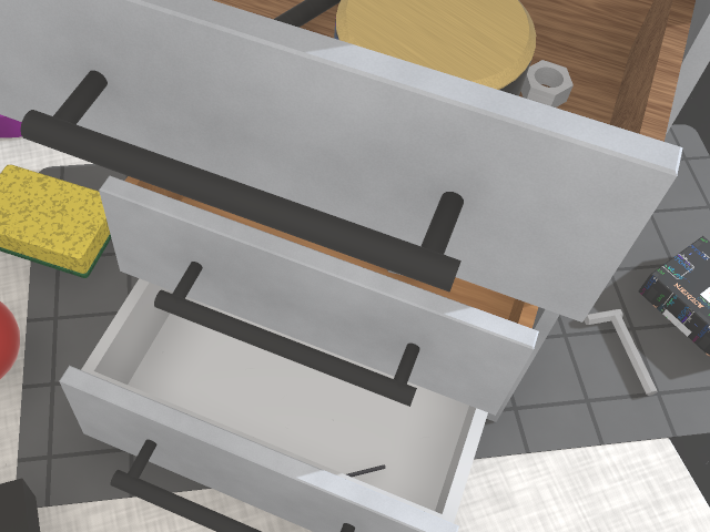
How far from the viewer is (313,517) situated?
52.8cm

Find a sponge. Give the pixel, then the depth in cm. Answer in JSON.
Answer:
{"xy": [42, 221], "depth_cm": 64.8}

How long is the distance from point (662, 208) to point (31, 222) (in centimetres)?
54.4

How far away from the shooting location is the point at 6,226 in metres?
0.642

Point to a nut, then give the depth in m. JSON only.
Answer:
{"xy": [550, 79], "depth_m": 0.379}

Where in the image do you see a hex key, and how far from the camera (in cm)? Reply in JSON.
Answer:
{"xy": [627, 345], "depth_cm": 66.3}

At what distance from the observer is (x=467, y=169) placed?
272 millimetres

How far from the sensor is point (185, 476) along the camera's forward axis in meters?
0.563

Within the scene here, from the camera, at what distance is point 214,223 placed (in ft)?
1.511

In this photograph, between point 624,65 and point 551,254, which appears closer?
point 551,254

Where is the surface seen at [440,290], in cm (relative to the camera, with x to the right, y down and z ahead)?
(5.7, 1.7, 55.1)

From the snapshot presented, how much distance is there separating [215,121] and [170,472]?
13.84 inches

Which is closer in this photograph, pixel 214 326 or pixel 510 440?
pixel 214 326

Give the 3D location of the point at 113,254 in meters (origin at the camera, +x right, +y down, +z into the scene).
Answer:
(-0.200, -0.010, 0.673)

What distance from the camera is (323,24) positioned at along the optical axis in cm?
39.3

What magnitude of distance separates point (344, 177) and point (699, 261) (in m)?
0.485

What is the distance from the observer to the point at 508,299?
0.552 metres

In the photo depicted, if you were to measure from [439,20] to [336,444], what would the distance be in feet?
1.103

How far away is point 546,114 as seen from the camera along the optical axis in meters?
0.252
